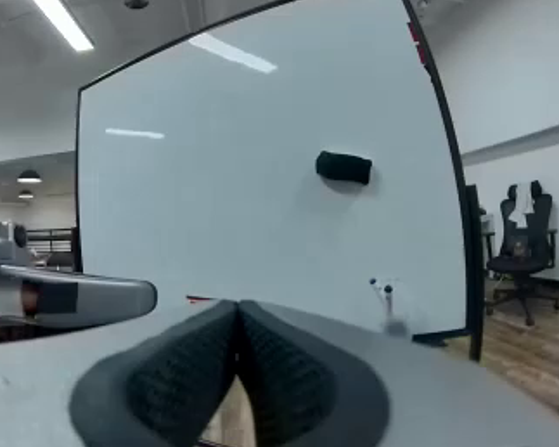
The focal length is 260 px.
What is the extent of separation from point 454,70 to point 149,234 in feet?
12.227

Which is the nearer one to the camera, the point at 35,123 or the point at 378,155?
the point at 378,155

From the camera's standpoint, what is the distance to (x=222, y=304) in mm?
113

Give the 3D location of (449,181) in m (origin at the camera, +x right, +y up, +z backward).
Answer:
(0.368, 0.078, -0.524)

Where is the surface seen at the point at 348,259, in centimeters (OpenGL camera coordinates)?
(15.3, -8.0, -59.0)

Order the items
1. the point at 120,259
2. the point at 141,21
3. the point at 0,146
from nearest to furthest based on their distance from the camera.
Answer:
the point at 120,259, the point at 141,21, the point at 0,146

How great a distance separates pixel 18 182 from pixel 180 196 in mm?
5350

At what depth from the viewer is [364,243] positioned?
0.580 metres

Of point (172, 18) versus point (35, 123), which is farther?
point (35, 123)

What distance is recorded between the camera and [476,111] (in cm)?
254.9

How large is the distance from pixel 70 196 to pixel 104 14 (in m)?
3.023

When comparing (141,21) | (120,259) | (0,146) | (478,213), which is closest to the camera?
(478,213)

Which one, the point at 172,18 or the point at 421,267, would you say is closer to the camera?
the point at 421,267

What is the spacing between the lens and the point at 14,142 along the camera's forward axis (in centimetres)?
256.2

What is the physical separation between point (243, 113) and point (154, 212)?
0.388m

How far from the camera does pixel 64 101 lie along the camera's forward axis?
2.750 meters

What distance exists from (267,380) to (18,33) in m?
4.163

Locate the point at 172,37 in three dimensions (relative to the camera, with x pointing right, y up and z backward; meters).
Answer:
(-1.352, 2.390, -2.642)

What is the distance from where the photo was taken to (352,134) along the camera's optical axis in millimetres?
564

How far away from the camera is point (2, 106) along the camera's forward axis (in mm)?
2320

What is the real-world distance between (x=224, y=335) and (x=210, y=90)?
2.271 feet

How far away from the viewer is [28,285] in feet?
0.369

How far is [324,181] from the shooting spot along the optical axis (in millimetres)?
589
